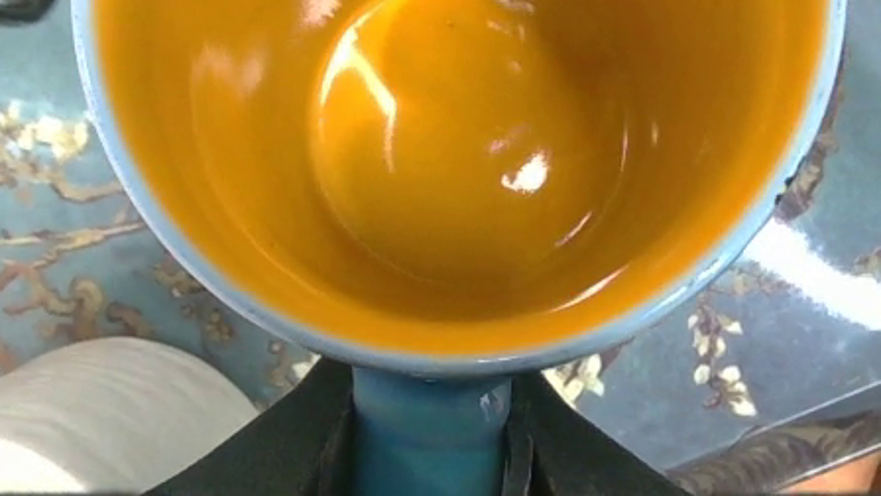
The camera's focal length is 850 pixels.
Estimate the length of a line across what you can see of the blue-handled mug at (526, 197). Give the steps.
True size: about 6.9 cm
Edges: (132, 197), (775, 197)
Size in pixels = 775 - 132 = 643 px
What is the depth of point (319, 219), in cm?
13.3
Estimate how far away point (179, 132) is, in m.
0.108
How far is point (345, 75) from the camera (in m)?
0.138
